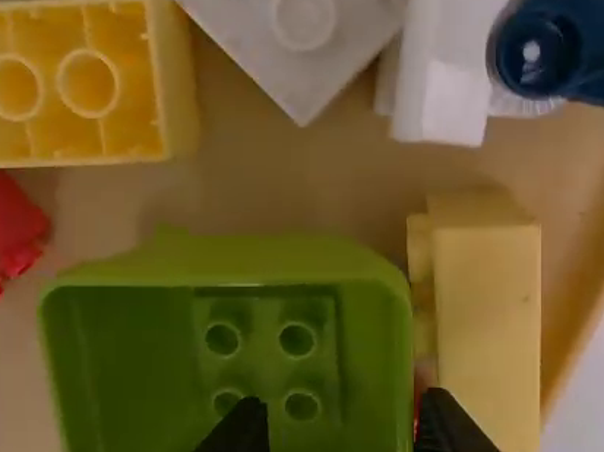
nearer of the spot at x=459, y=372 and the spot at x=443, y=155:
the spot at x=459, y=372
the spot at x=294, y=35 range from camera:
11.4 cm
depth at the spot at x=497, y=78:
9.3 cm
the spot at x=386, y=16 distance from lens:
10.9 cm
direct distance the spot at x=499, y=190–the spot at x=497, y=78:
4.1 cm
